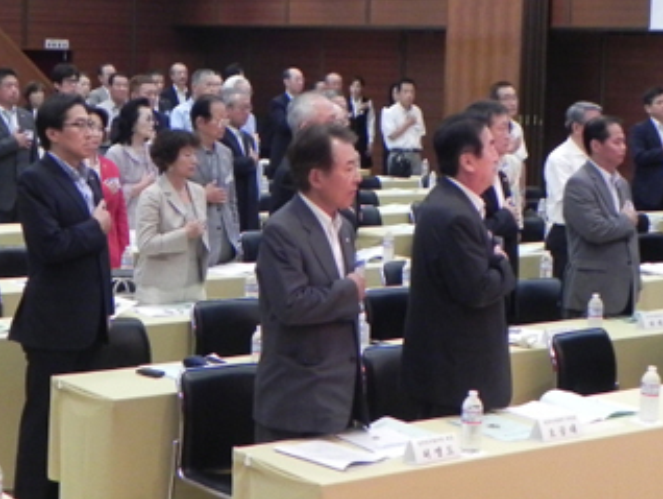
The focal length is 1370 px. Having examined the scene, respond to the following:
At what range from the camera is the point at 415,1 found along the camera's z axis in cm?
1635

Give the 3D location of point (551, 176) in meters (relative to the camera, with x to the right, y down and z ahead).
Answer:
(1.17, -0.40, 7.51)

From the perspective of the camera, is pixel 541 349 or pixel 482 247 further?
pixel 541 349

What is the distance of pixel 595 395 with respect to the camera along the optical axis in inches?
196

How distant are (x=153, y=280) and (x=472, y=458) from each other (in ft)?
7.34

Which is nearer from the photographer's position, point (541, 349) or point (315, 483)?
point (315, 483)

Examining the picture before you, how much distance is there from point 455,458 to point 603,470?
57 cm

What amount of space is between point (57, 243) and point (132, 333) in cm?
60

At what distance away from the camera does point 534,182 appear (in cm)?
1554

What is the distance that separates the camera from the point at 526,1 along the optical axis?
14619 millimetres

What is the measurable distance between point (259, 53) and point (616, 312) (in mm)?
13859

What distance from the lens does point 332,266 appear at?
3.96 m

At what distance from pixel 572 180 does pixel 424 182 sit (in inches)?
239

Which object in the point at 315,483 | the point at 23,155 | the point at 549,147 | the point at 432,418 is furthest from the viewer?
the point at 549,147

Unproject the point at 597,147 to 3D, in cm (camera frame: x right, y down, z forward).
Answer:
(112, -44, 597)

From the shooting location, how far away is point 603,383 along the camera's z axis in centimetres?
541

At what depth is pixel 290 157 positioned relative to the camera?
3966 millimetres

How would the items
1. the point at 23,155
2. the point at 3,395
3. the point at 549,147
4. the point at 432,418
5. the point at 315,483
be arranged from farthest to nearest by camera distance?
the point at 549,147
the point at 23,155
the point at 3,395
the point at 432,418
the point at 315,483

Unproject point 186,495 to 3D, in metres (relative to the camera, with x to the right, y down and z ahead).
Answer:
(-0.49, 0.82, 4.61)

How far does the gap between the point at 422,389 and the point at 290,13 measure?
46.8ft

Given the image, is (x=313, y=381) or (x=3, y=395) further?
(x=3, y=395)

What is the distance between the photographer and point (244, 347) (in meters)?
5.43

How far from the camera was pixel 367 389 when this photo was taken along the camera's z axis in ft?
15.4
